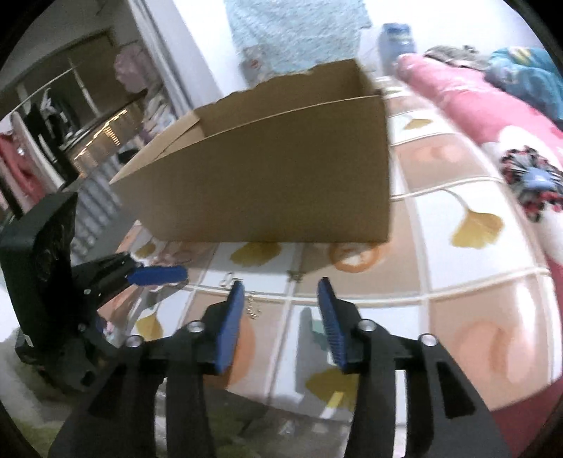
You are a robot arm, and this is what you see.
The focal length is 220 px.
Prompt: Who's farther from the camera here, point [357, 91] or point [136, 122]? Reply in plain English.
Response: Ranking point [357, 91] and point [136, 122] by depth, the farther comes out as point [136, 122].

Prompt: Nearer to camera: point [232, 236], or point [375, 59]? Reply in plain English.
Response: Of point [232, 236] and point [375, 59], the shallower in depth is point [232, 236].

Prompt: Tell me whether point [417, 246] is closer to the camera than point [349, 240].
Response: Yes

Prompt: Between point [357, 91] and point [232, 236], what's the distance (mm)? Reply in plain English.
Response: The actual distance between point [357, 91] and point [232, 236] is close to 257 millimetres.

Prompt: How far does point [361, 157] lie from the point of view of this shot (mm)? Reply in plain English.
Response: Measured from the camera, point [361, 157] is 108 millimetres away.

